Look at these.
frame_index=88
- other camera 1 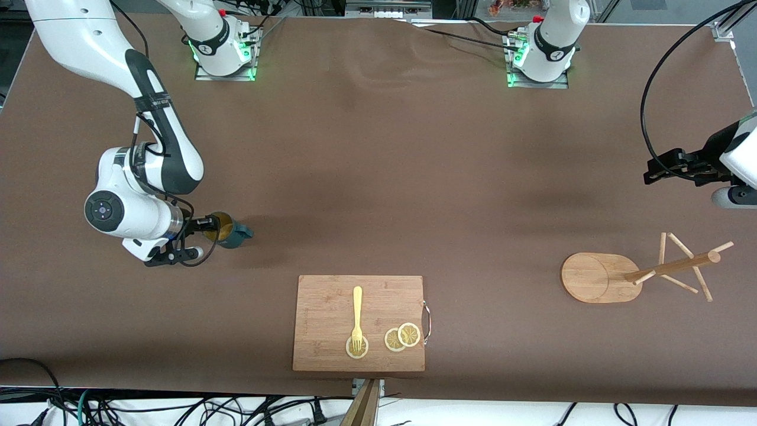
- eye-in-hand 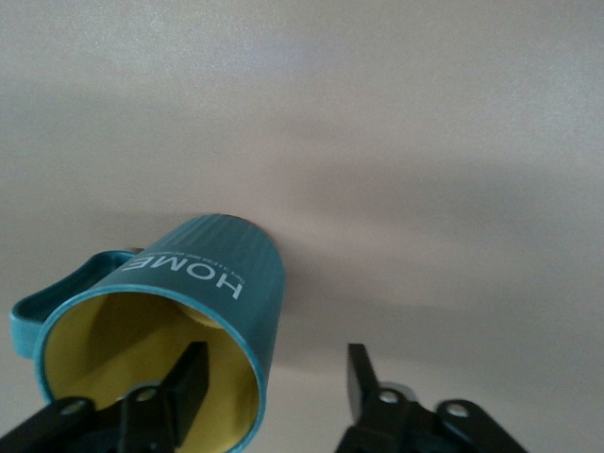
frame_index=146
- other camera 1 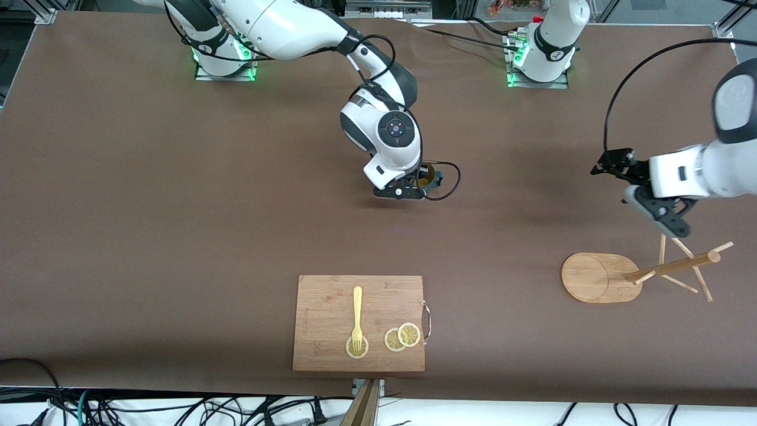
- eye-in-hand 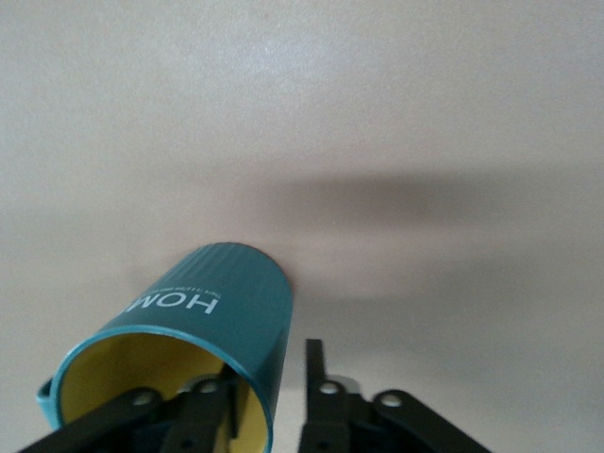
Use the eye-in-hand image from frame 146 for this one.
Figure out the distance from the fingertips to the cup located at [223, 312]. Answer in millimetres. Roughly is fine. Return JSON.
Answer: {"result_mm": 40}
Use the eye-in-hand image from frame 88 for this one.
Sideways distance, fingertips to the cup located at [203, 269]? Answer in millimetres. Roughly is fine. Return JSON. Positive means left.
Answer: {"left_mm": 27}
